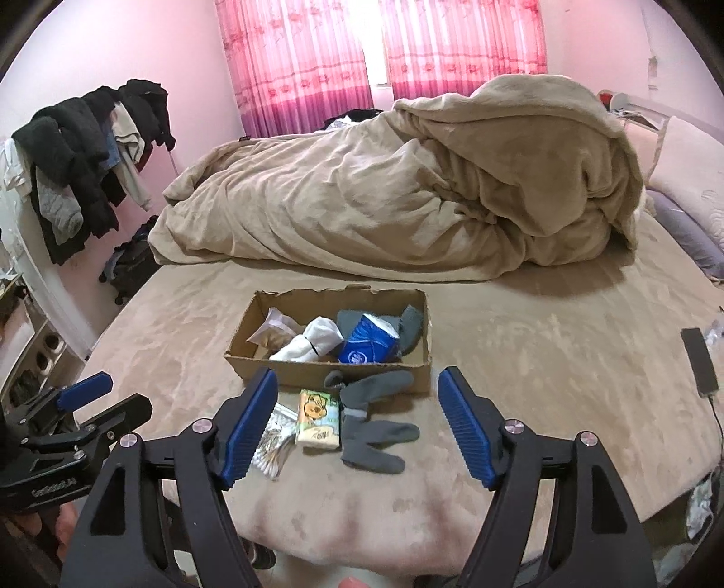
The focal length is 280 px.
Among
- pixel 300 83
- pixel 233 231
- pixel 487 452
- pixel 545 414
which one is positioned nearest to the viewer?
pixel 487 452

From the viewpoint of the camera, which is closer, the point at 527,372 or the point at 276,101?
the point at 527,372

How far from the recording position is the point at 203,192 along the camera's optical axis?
1.990 ft

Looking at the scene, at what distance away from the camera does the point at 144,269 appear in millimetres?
1192

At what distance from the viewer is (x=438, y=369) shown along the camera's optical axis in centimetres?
34.6

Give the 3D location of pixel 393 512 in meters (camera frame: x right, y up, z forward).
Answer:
(0.038, -0.226, 0.225)

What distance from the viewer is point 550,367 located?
31.1 cm

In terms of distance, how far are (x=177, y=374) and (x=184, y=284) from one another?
0.291 meters

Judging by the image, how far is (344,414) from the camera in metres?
0.298

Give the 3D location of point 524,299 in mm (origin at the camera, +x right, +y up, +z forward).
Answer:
(284, -6, 416)

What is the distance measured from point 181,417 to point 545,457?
1.424ft

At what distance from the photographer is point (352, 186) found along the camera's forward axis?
0.459m

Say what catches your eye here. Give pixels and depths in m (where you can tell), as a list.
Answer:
- phone (699, 362)
- blue packet (369, 346): 0.330 m
- rumpled beige duvet (407, 199): 0.421 m
- cardboard box (317, 373): 0.307 m
- rack (82, 163)
- white sock roll (315, 344): 0.336 m

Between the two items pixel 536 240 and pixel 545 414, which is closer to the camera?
pixel 545 414

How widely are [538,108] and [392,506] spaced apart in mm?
486

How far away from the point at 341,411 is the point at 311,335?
0.324 ft

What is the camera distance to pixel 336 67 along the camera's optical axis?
6.399ft

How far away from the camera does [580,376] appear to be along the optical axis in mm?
287
